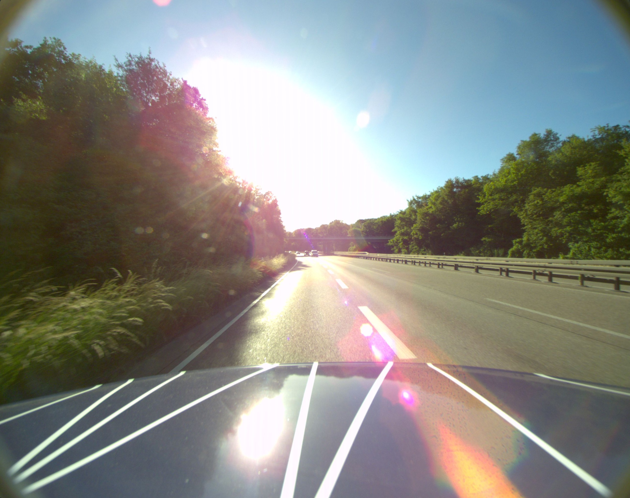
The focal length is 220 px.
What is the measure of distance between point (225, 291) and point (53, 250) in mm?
4834

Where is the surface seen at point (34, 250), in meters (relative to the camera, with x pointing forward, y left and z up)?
(5.65, 7.20, 0.02)

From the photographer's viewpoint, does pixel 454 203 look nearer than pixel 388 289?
No

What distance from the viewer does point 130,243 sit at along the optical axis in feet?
27.3

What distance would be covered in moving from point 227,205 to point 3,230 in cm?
1697

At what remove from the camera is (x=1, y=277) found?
15.9 feet

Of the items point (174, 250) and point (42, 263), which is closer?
point (42, 263)

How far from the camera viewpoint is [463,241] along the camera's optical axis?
3885 cm

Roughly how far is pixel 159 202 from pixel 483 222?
152 feet

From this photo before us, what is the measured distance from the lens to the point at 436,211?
147 feet

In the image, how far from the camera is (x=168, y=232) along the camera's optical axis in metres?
11.6

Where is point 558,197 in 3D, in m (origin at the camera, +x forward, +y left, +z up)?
(23.59, -25.87, 5.79)

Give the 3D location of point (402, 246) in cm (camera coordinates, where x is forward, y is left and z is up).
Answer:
(6208, -2413, 134)

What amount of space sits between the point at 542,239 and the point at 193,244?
36759 millimetres

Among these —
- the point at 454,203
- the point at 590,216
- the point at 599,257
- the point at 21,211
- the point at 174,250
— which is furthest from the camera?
the point at 454,203

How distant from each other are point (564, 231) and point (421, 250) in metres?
30.2

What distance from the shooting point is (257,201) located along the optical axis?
39.6m

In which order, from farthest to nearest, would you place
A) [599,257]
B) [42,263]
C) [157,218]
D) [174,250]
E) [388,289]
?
[599,257] > [174,250] > [157,218] > [388,289] > [42,263]

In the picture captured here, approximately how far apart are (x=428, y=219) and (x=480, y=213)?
928 cm

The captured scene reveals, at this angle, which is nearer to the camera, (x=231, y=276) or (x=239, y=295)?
(x=231, y=276)

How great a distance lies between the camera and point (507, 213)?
118 ft

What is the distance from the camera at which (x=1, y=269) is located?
4.88m

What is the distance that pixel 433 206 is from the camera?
4518cm
